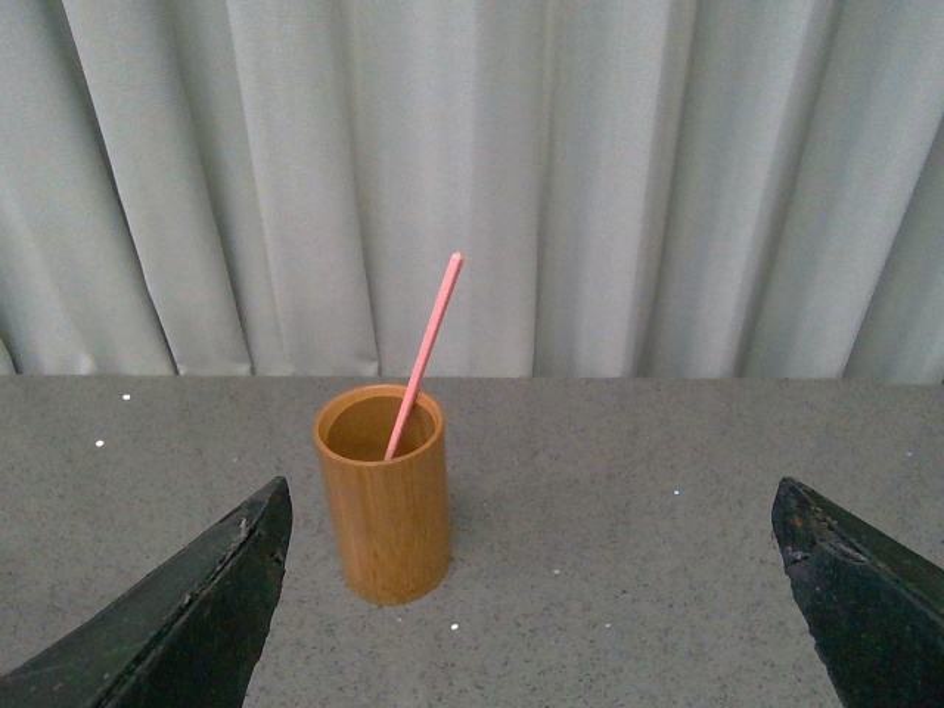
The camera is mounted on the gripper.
Operator: The holder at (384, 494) sits on which side of the fingers, left or right?
Robot: Compared with the jaws, the holder is off to the left.
Operator: How much more must the gripper move forward for its fingers to be level with the holder?
Robot: The remaining forward travel before the fingers are even with the holder is 7.3 in.
Operator: Does the hand have to go higher or lower in its camera image to point at the holder?
Robot: To be aimed dead at the holder, I should move in my camera view down.
